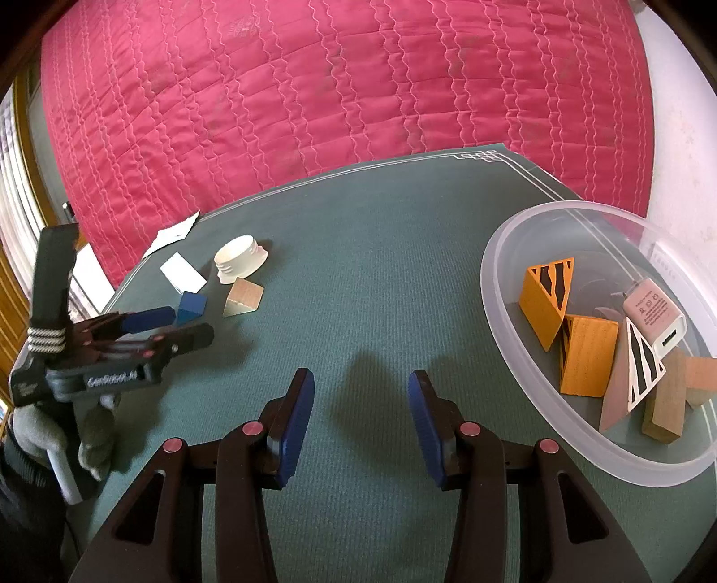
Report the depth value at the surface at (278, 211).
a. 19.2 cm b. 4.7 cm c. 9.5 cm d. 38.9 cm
d
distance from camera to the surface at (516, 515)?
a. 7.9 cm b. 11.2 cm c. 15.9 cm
a
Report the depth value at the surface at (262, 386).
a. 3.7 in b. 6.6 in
b
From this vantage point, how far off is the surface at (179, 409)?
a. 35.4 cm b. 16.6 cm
b
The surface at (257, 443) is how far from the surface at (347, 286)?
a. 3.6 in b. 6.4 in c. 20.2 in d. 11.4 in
b
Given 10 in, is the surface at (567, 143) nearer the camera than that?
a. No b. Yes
a
